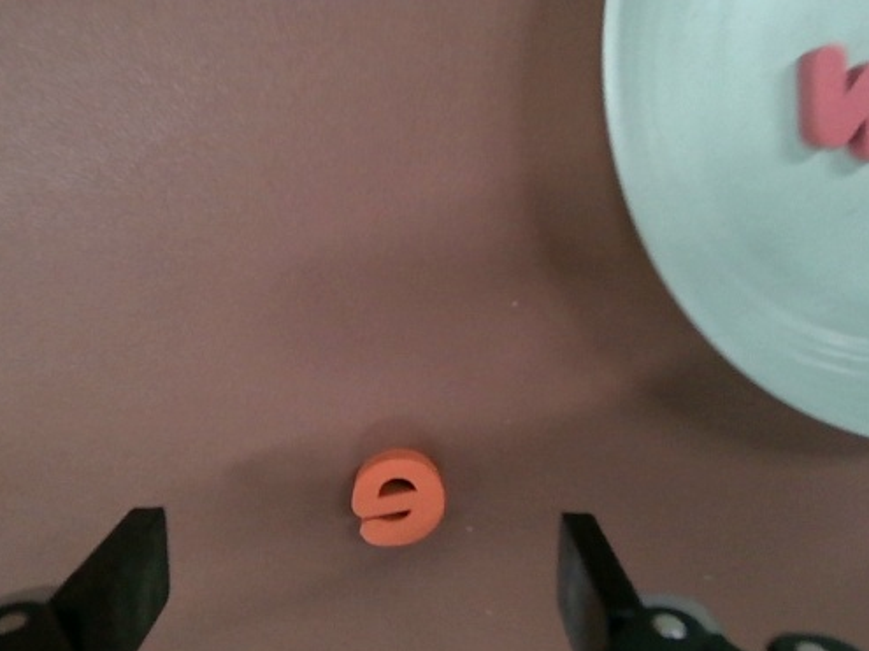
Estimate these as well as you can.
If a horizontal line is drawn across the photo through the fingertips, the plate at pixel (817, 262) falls above it.
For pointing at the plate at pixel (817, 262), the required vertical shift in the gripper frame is up.
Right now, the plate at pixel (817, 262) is 138 mm from the gripper tips.
